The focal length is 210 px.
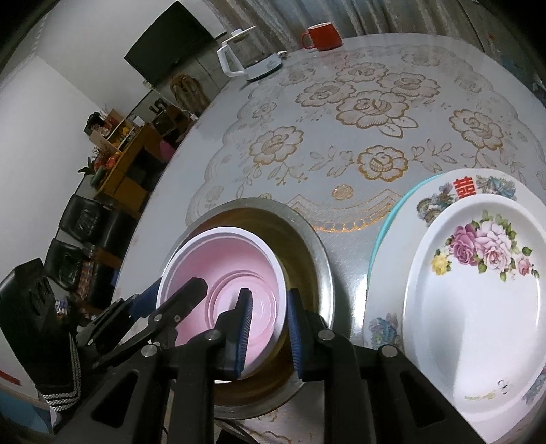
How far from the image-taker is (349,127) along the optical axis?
231mm

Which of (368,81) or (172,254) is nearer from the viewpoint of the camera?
(172,254)

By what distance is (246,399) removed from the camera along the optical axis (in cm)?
10.6

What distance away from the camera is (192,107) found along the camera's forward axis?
6.229ft

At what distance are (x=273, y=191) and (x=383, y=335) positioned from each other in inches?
7.57

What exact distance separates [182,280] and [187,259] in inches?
0.77

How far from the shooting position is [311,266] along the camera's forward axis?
0.125 meters

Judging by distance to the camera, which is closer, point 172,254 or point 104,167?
point 172,254

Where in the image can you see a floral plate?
[478,290]

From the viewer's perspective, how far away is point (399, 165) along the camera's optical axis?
0.573ft

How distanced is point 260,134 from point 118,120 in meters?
3.248

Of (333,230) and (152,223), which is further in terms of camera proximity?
(152,223)

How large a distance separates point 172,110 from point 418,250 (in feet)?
8.896

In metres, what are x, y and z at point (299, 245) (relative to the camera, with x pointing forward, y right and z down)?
(0.138, 0.020, 0.004)

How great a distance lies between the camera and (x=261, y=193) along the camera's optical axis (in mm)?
251

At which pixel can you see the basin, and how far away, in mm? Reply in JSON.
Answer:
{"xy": [307, 235], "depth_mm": 132}

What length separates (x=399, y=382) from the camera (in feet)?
0.156

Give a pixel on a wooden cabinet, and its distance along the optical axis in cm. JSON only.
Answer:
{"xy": [129, 160], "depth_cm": 214.0}

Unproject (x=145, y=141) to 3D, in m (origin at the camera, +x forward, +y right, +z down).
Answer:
(2.273, -1.657, -1.315)

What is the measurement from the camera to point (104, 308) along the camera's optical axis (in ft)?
6.065
